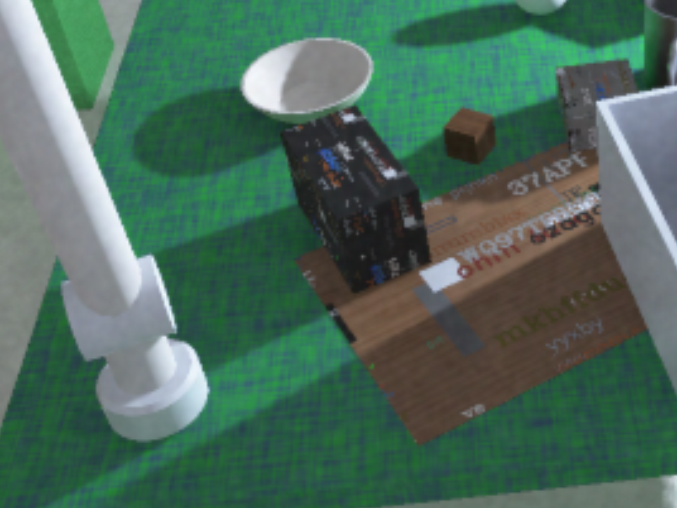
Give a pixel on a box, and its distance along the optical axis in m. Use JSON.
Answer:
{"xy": [584, 94], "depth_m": 1.009}

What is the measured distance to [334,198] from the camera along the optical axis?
2.949 ft

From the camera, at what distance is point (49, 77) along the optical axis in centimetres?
65.2

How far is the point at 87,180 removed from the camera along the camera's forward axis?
71.0 cm

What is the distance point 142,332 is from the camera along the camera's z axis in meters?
0.804

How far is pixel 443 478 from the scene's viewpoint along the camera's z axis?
0.795 metres
